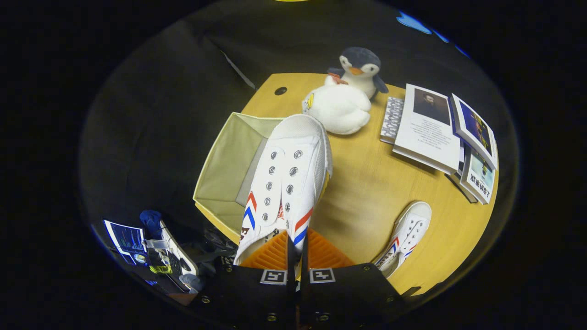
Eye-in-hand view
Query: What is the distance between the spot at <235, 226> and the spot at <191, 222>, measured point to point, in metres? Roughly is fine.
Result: 1.11 metres
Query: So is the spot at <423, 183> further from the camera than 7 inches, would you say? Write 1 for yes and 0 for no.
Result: 1
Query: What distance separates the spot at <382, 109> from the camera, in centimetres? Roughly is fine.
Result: 38 centimetres
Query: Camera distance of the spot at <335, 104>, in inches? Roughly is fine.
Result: 12 inches
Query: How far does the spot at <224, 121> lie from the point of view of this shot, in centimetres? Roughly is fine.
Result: 89 centimetres
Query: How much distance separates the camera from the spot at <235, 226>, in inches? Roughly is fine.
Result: 12 inches
